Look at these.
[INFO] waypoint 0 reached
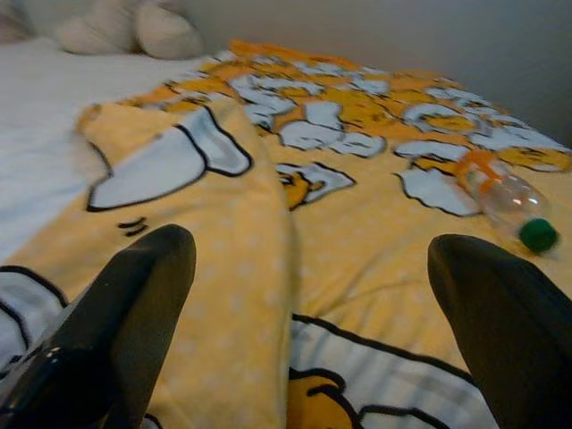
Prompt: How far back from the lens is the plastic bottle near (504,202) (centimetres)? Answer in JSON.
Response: {"estimate_cm": 38.9}

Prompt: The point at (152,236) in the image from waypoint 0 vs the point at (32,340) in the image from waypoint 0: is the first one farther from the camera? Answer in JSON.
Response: {"estimate": false}

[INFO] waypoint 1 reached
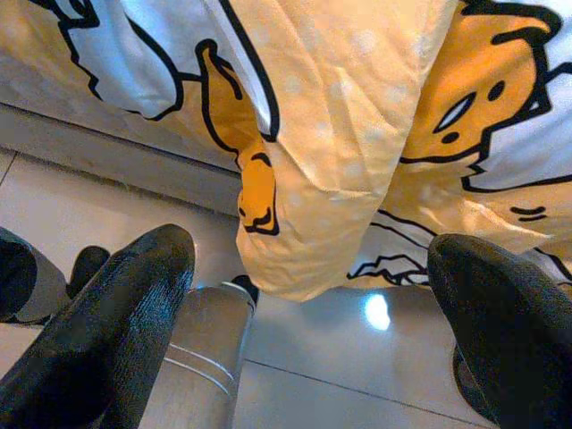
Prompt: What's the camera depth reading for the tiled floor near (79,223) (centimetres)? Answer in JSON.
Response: {"estimate_cm": 68.5}

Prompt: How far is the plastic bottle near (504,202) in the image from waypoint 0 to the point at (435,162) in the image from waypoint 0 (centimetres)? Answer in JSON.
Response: {"estimate_cm": 15.2}

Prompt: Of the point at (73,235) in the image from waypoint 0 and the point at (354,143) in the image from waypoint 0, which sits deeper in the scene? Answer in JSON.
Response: {"estimate": "point at (354,143) in the image from waypoint 0"}

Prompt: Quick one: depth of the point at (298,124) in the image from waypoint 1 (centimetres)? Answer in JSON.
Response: {"estimate_cm": 20.8}

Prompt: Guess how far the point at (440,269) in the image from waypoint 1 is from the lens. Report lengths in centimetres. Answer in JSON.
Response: {"estimate_cm": 9.7}

